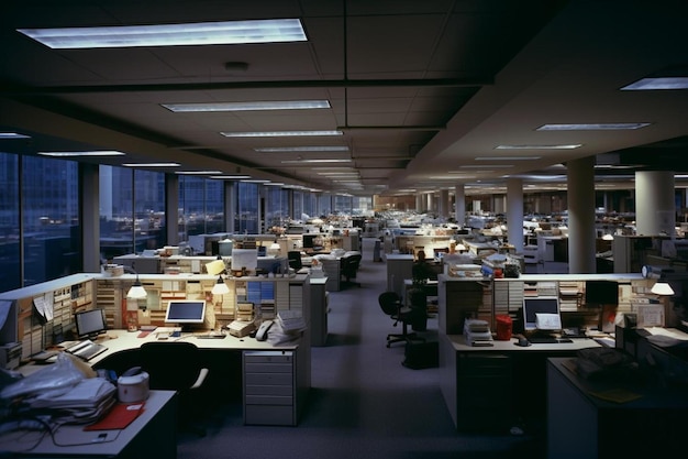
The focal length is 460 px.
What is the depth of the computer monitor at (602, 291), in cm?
488.3
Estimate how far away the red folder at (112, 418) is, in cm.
282.0
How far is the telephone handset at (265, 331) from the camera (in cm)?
482.8
